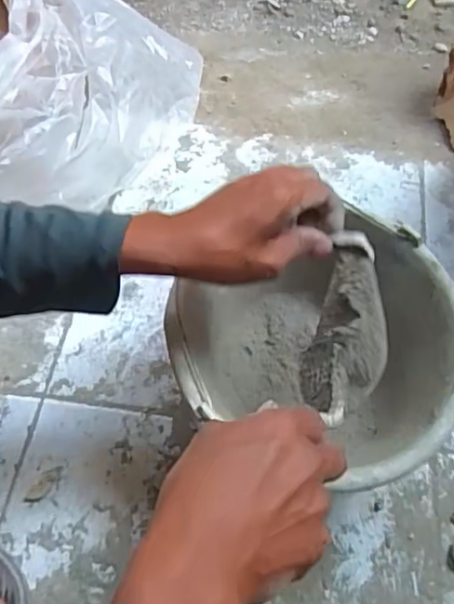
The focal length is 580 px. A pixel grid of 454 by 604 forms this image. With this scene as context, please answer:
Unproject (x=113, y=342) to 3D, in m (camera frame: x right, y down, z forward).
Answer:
(-0.120, 0.038, 0.650)

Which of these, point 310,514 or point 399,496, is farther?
point 399,496

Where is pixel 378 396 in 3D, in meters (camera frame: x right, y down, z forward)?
(0.148, 0.088, 0.572)

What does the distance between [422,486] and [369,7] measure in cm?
83.0

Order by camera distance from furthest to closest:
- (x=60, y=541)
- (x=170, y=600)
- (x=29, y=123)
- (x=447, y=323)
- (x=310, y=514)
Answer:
(x=29, y=123)
(x=60, y=541)
(x=447, y=323)
(x=310, y=514)
(x=170, y=600)

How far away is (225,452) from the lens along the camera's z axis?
0.33 m

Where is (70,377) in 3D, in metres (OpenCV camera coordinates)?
(-0.160, 0.073, 0.635)

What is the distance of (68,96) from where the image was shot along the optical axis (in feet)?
2.23

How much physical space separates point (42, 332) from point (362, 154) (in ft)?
1.51

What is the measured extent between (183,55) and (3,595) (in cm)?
66.1

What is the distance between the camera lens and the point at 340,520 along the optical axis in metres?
0.58

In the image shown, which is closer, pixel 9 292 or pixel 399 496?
pixel 9 292

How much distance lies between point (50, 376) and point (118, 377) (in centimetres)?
6.9

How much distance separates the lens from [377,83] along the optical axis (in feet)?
2.84

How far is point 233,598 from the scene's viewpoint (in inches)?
11.60

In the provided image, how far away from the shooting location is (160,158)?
750 millimetres

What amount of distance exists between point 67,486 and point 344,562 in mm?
265

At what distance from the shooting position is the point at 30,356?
645mm

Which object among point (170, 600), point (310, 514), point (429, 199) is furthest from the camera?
point (429, 199)

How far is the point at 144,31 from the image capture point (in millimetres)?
752

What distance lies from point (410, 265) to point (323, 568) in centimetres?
28.3

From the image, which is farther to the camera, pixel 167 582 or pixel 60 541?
pixel 60 541

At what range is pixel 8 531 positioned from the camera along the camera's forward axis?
577 millimetres
